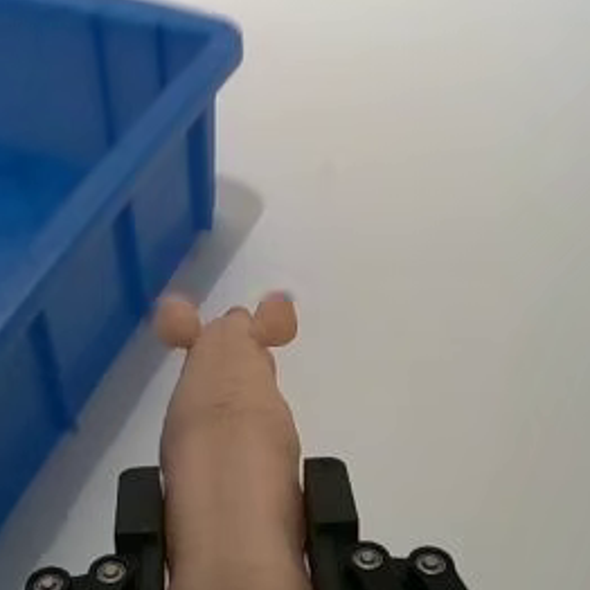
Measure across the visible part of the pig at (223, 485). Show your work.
Real span ~ 2.5 cm
Edges: (163, 489), (300, 480)
Apparent span = sqrt((300 - 163)**2 + (489 - 480)**2) = 137 px
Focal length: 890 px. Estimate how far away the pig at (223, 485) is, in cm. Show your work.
Distance from the camera = focal length * real span / apparent span = 890 * 2.5 / 137 = 16.2 cm
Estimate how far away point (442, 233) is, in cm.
31.5
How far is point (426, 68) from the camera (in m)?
0.392
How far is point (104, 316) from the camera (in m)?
0.259
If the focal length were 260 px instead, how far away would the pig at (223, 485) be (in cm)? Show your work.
Distance from the camera = focal length * real span / apparent span = 260 * 2.5 / 137 = 4.7 cm
